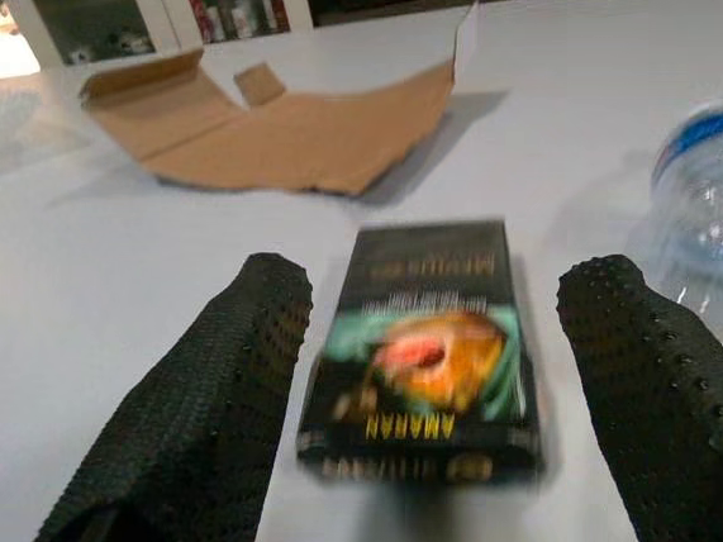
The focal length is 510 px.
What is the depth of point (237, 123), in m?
0.376
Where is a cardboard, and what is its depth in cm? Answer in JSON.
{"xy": [296, 139], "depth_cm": 33.5}
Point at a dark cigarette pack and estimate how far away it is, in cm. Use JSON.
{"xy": [421, 395], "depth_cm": 13.2}
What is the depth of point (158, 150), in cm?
33.0
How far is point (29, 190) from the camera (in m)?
0.338
